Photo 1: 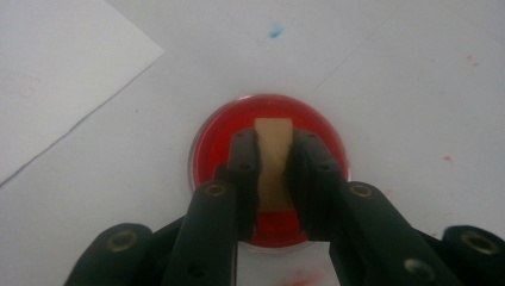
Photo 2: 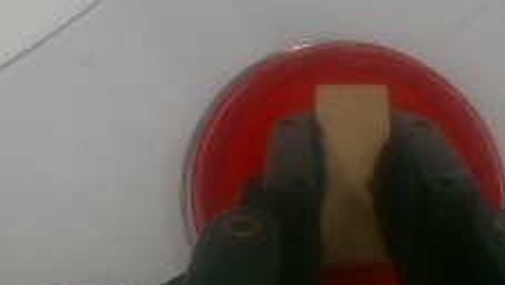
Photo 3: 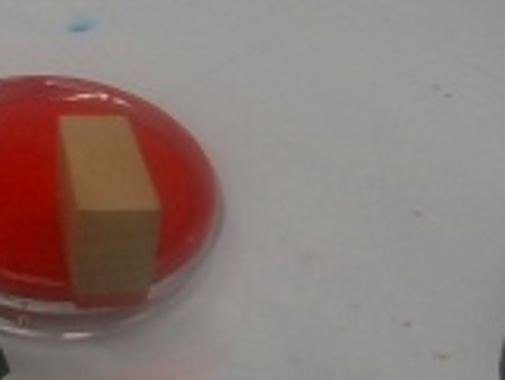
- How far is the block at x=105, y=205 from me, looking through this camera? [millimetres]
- From the lens, the block at x=105, y=205 is about 119 millimeters away.
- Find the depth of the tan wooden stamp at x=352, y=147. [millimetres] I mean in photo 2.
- By my estimate, the tan wooden stamp at x=352, y=147 is 97 millimeters from the camera.
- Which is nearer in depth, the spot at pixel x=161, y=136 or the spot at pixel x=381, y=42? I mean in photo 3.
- Of the spot at pixel x=161, y=136 and the spot at pixel x=381, y=42, nearest the camera position is the spot at pixel x=161, y=136.
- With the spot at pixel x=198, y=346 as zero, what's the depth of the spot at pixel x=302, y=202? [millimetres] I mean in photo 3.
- Depth-wise, the spot at pixel x=302, y=202 exceeds the spot at pixel x=198, y=346 by 50 millimeters.
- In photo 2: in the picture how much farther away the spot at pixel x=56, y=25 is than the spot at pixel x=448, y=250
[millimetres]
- The front-to-back separation from the spot at pixel x=448, y=250 back to the spot at pixel x=56, y=25 is 74 millimeters.
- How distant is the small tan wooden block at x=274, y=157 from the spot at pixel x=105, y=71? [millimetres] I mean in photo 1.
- Measured in 3D, the distance from the spot at pixel x=105, y=71 to the small tan wooden block at x=274, y=157 is 117 millimeters.
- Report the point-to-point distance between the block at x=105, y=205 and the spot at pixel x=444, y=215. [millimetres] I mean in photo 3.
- Between the block at x=105, y=205 and the spot at pixel x=444, y=215, the distance is 131 millimeters.
